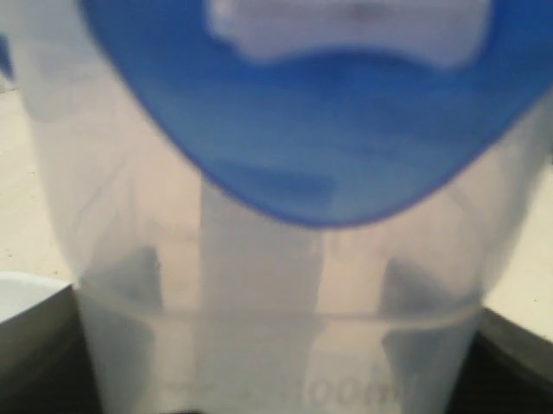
Prompt: Find the depth of the surface at x=38, y=246. In millimetres, please. No need to be exact.
Response: 275mm.

Prompt: Work out how far the surface at x=58, y=268 is from the camera's viewpoint. In millimetres, please. No need to be exact.
Response: 260mm.

Prompt: Please estimate how far the surface at x=527, y=245 lies from the surface at x=58, y=268. In millimetres, please. No need to be exact.
Response: 356mm.

